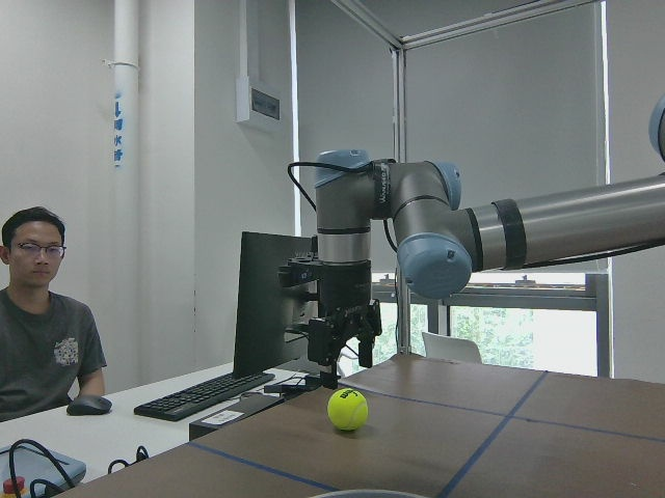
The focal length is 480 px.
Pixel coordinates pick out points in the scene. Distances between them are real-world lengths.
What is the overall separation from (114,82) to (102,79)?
9.8cm

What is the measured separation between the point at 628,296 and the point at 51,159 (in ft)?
9.16

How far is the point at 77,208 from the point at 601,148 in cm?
257.8

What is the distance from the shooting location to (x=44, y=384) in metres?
1.52

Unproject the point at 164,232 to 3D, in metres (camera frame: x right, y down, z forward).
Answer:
(-0.853, -0.093, 2.454)

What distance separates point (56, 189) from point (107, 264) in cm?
44.3

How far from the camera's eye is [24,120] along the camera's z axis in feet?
7.33

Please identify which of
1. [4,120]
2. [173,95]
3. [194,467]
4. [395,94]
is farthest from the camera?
[173,95]

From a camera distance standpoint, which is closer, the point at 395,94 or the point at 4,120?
the point at 395,94

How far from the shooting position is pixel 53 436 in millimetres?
1052

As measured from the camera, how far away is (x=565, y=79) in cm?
235.0

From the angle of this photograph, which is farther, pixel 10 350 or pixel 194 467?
pixel 10 350

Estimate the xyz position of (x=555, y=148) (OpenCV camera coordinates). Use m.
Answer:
(1.099, -0.505, 2.376)

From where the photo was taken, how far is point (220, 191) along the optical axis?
2.54m

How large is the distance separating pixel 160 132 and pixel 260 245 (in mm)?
1690

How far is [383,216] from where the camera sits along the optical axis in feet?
2.09

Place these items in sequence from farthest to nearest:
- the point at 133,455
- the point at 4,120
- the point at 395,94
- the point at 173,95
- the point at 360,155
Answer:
the point at 173,95 → the point at 4,120 → the point at 395,94 → the point at 133,455 → the point at 360,155

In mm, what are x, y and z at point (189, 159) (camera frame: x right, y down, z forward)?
(-706, -455, 2385)

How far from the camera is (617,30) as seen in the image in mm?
2201

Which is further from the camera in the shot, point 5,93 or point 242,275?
point 5,93

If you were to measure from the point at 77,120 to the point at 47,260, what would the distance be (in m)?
1.17

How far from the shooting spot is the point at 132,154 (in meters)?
2.49

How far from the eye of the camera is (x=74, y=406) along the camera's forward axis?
47.63 inches
